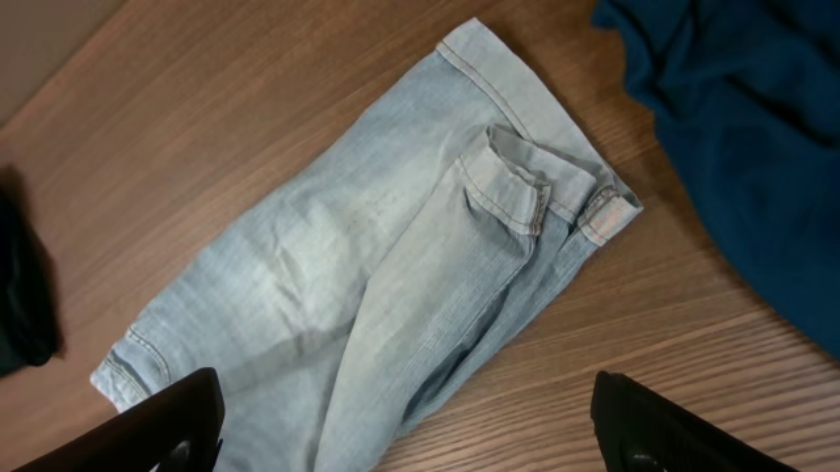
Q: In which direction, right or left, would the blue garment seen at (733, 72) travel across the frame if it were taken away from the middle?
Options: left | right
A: right
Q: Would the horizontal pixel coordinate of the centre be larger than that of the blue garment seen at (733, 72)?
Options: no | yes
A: no
